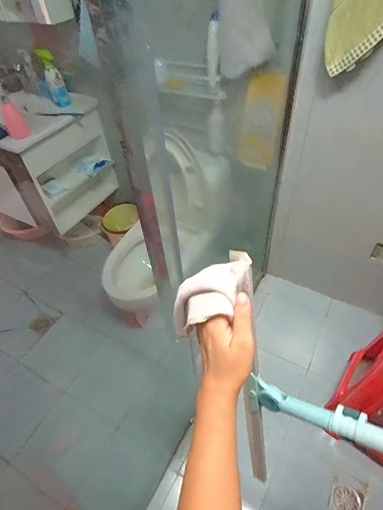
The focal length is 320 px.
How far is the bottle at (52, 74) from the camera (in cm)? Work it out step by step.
Endpoints: (41, 48), (63, 107)
True size ≈ 29.0 cm
Size in pixels = √((63 − 41)² + (107 − 48)²) = 63 px
Distance = focal length × true size / size in pixels = 320 × 29.0 / 63 = 147.3 cm
